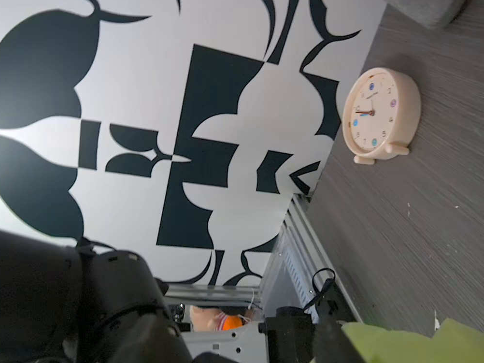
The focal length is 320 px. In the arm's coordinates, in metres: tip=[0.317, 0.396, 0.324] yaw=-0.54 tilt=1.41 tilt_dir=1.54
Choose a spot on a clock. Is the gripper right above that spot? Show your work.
Clock: pixel (384, 98)
Spot straight below the gripper: (248, 331)
Error right in the picture ≈ -0.168 m (as if seen from straight overhead; perspective puts the point's pixel right of the landing spot)
Error up in the picture ≈ 0.292 m
Picture right, in the arm's axes = (cos(yaw), sin(yaw)) = (cos(-0.54), sin(-0.54)) = (0.858, -0.514)
Picture up, in the arm's axes = (-sin(yaw), cos(yaw)) = (0.514, 0.858)
Move = error right · picture right + error up · picture up = -0.168 · (0.858, -0.514) + 0.292 · (0.514, 0.858) = (0.006, 0.337) m
Target = tip + move = (0.317, 0.396) + (0.006, 0.337) = (0.323, 0.733) m
Distance to move = √(0.006² + 0.337²) = 0.337 m
Lined up (within 0.02 m)? 0.337 ≥ 0.02, so no
